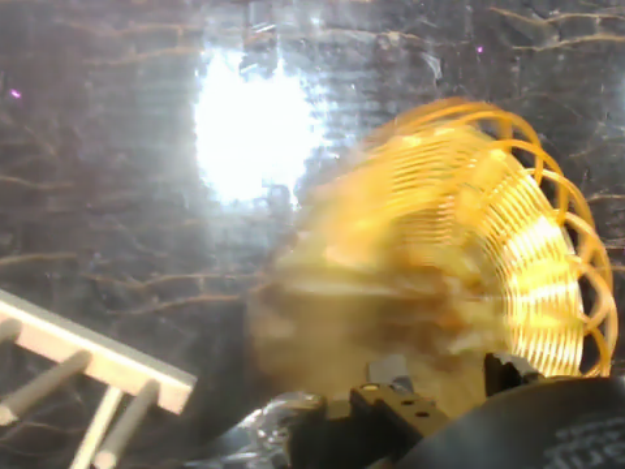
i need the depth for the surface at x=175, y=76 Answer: approx. 35.5 centimeters
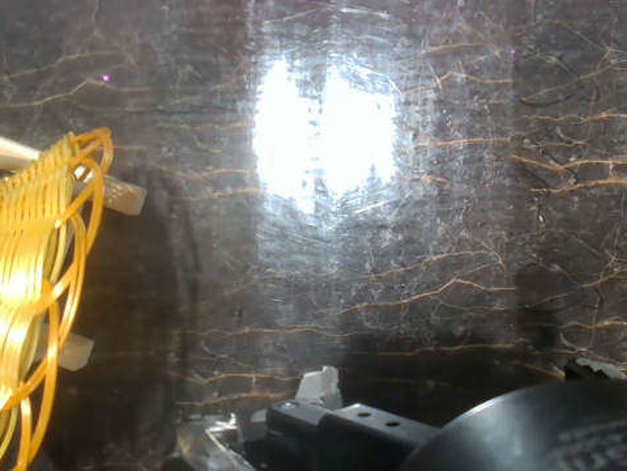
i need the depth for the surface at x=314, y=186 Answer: approx. 42.3 centimeters
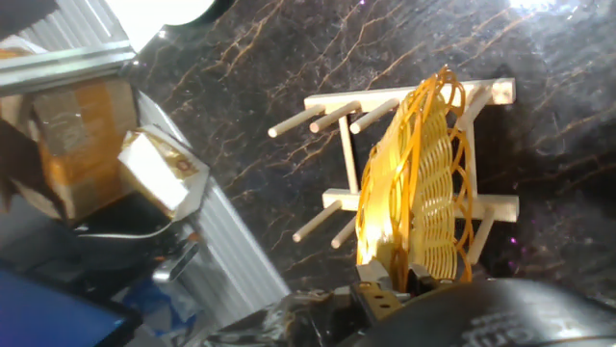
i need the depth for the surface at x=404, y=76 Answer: approx. 43.3 centimeters
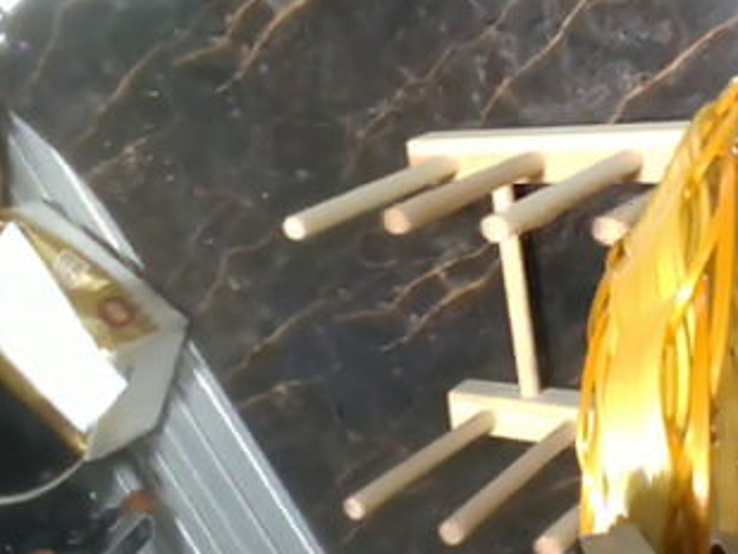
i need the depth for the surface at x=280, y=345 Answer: approx. 56.7 centimeters
